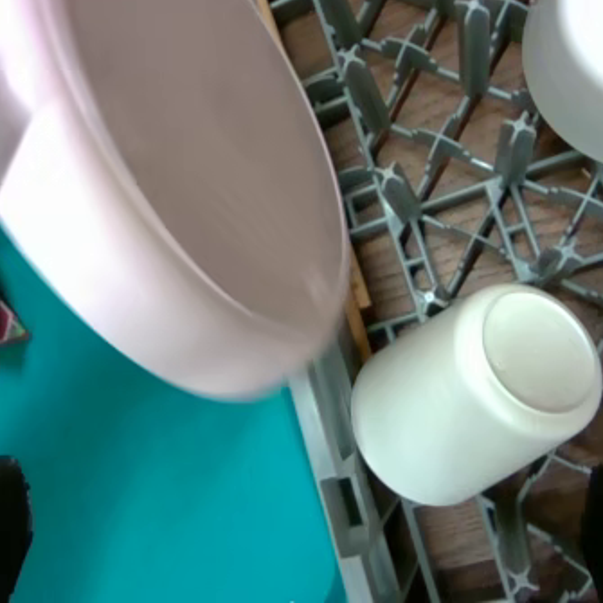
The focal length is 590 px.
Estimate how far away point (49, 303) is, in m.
0.383
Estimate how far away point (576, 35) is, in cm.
21.7
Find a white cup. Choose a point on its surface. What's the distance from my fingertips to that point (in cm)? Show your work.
Where the fingertips would meet: pixel (302, 491), depth ≈ 9.5 cm
White cup: pixel (479, 389), depth ≈ 19.0 cm
Ahead = object depth - fingertip depth = 19.0 - 9.5 = 9.5 cm
Right of the fingertips ≈ 5.7 cm
Down from the fingertips ≈ 0.2 cm
Distance = sqrt(ahead^2 + right^2 + down^2) = sqrt(9.5^2 + 5.7^2 + 0.2^2) = 11.1 cm
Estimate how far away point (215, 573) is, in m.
0.334
